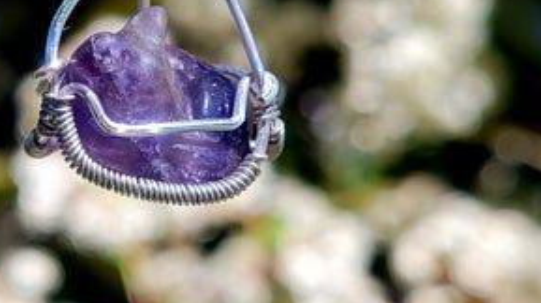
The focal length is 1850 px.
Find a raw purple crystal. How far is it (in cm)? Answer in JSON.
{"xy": [154, 98], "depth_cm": 15.2}
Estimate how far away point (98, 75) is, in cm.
15.1
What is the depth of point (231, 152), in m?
0.151
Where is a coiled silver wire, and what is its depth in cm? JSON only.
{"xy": [143, 184], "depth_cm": 14.6}
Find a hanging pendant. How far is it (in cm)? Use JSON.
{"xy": [137, 70], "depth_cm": 15.1}
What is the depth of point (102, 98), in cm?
15.0
